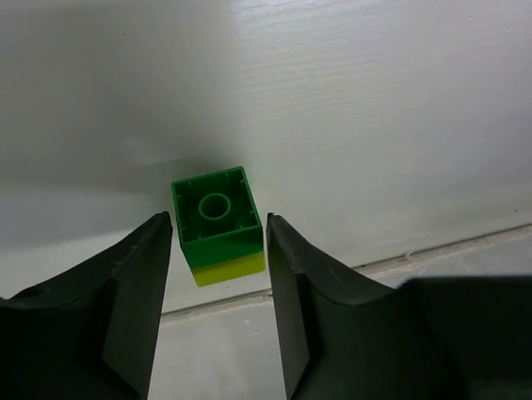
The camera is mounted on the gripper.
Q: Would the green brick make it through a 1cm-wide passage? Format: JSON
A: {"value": false}
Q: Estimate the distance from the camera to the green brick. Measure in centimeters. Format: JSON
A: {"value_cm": 14.4}
